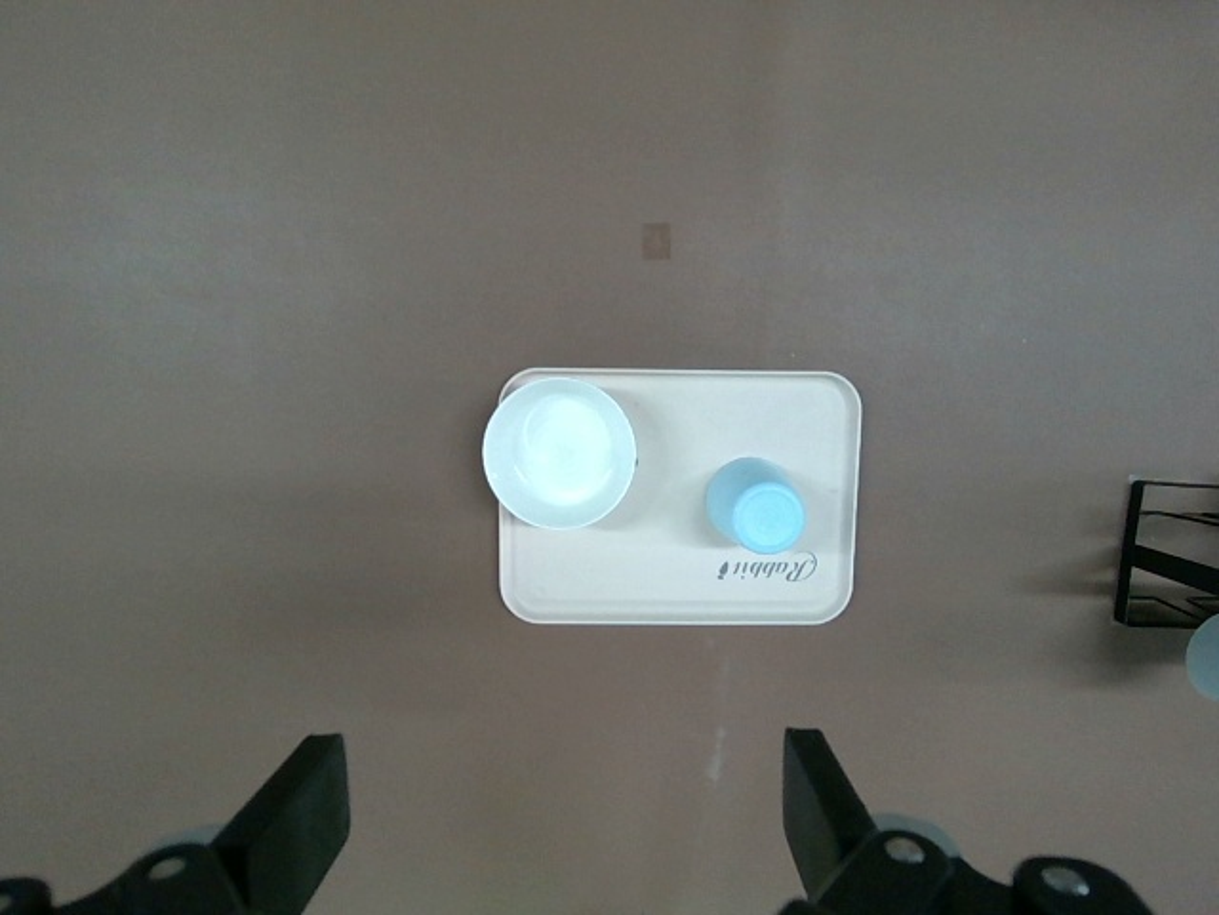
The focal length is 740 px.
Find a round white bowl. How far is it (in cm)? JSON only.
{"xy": [560, 452], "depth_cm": 61.2}
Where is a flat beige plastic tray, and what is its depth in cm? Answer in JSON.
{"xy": [839, 582], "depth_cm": 65.0}
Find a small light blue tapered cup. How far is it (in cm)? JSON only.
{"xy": [757, 506], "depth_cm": 55.1}
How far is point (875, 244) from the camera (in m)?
0.61
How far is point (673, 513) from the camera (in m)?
0.64
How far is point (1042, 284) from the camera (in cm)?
62.1
